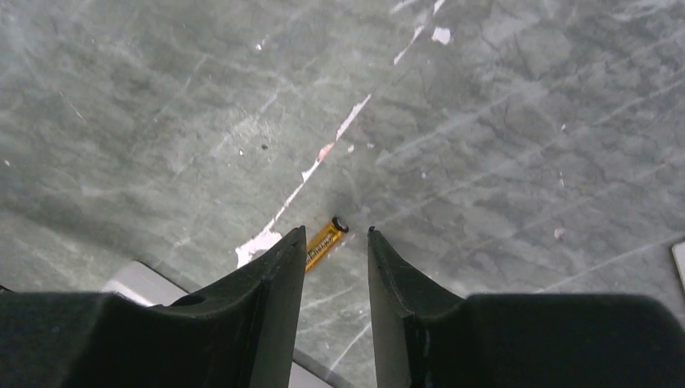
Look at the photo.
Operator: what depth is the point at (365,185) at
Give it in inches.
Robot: Around 6.6in.
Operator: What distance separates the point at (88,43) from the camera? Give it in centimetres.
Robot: Around 15.1cm.
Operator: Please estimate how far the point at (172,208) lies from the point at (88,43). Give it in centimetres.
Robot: Around 8.2cm.
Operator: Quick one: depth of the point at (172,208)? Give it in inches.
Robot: Around 7.0in.
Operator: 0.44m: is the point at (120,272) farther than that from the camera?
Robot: Nope.
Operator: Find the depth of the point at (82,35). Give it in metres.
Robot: Around 0.150m.
